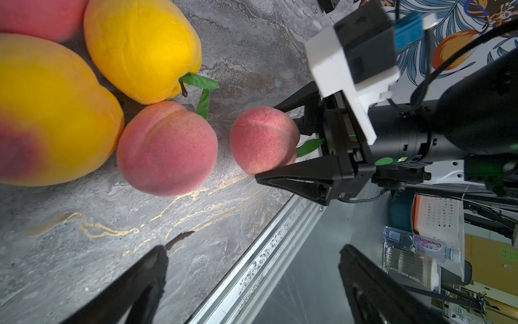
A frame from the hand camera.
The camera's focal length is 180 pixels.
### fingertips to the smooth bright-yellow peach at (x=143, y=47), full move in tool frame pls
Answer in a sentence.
Go 75mm left, 92mm up and 75mm forward.

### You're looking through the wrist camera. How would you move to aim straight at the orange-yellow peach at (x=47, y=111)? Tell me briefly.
About 106mm left and 64mm up.

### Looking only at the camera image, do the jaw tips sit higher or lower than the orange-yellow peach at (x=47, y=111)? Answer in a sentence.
In the camera image, the jaw tips appear lower than the orange-yellow peach at (x=47, y=111).

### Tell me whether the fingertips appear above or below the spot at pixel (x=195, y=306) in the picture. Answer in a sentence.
In the picture, the fingertips are above the spot at pixel (x=195, y=306).

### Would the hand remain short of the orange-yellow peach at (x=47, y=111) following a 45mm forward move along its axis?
no

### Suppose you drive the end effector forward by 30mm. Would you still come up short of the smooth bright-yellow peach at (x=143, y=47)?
yes

